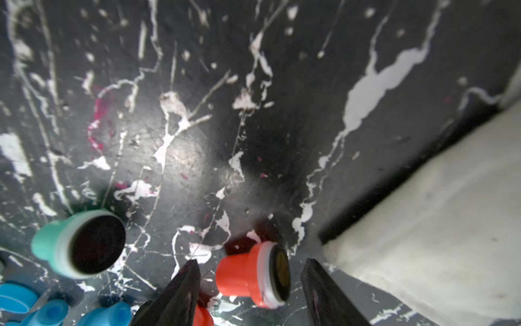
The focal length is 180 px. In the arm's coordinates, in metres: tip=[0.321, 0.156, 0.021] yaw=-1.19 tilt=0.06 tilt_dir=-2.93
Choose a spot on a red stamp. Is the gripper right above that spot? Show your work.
Red stamp: pixel (248, 278)
Where the gripper would land: (254, 269)
Offset right in the image ~ -0.002 m
Offset up in the image ~ 0.013 m (measured in the arm's xy plane; from this camera angle, the point appears below the landing spot)
Image right, in the arm's axes = (cos(yaw), sin(yaw)) = (cos(-1.19), sin(-1.19)) = (0.372, -0.928)
Image up, in the arm's axes = (-sin(yaw), cos(yaw)) = (0.928, 0.372)
Move = offset right * image right + offset up * image up = -0.002 * (0.372, -0.928) + 0.013 * (0.928, 0.372) = (0.011, 0.007) m
Target = tip + move = (0.321, 0.156) + (0.011, 0.007) = (0.332, 0.163) m
Distance to move = sqrt(0.011**2 + 0.007**2) = 0.013 m
Lined up (within 0.02 m)? 0.013 < 0.02, so yes
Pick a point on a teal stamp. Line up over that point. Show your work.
Teal stamp: pixel (78, 243)
Where the gripper would land: (254, 269)
Offset right in the image ~ -0.070 m
Offset up in the image ~ 0.029 m
Image right, in the arm's axes = (cos(yaw), sin(yaw)) = (cos(-1.19), sin(-1.19)) = (0.372, -0.928)
Image up, in the arm's axes = (-sin(yaw), cos(yaw)) = (0.928, 0.372)
Move = offset right * image right + offset up * image up = -0.070 * (0.372, -0.928) + 0.029 * (0.928, 0.372) = (0.001, 0.076) m
Target = tip + move = (0.321, 0.156) + (0.001, 0.076) = (0.322, 0.232) m
Distance to move = sqrt(0.001**2 + 0.076**2) = 0.076 m
Already lined up (within 0.02 m)? 0.076 >= 0.02, so no
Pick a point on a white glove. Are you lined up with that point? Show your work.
White glove: pixel (422, 225)
Where the gripper would land: (254, 269)
Offset right in the image ~ 0.076 m
Offset up in the image ~ 0.029 m
Image right, in the arm's axes = (cos(yaw), sin(yaw)) = (cos(-1.19), sin(-1.19)) = (0.372, -0.928)
Image up, in the arm's axes = (-sin(yaw), cos(yaw)) = (0.928, 0.372)
Move = offset right * image right + offset up * image up = 0.076 * (0.372, -0.928) + 0.029 * (0.928, 0.372) = (0.055, -0.060) m
Target = tip + move = (0.321, 0.156) + (0.055, -0.060) = (0.376, 0.096) m
Distance to move = sqrt(0.055**2 + (-0.060)**2) = 0.081 m
Lined up (within 0.02 m)? 0.081 >= 0.02, so no
